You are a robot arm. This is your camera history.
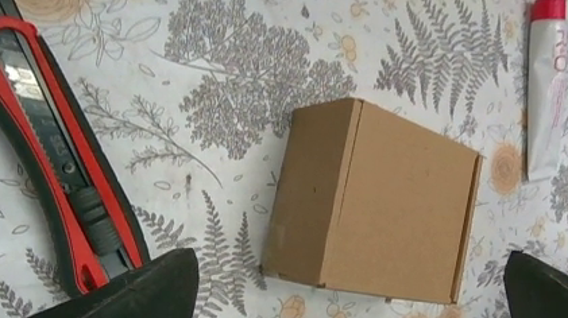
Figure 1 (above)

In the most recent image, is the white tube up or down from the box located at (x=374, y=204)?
up
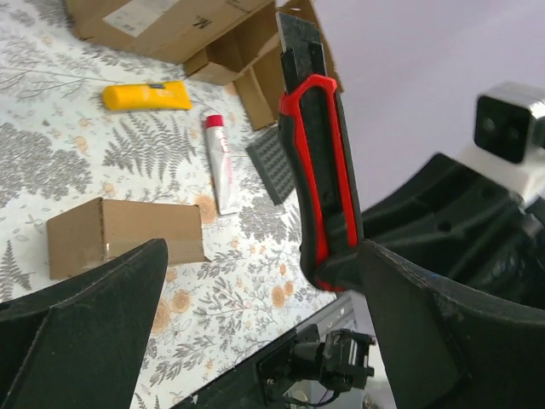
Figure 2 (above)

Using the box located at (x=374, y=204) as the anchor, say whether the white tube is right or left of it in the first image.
right
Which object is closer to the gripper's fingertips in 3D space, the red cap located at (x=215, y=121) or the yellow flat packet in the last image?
yellow flat packet
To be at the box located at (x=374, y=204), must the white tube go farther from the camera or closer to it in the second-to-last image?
closer
